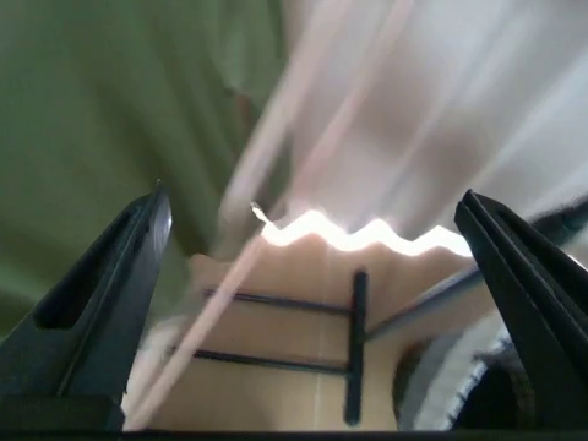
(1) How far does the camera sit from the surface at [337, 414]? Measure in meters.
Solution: About 0.989m
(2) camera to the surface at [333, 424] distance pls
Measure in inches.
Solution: About 38.6in
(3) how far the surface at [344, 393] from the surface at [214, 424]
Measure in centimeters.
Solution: About 32.3cm
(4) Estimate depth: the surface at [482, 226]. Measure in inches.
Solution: About 7.0in
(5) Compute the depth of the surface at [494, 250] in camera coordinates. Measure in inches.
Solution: About 6.5in
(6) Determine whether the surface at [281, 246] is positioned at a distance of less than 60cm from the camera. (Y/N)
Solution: N
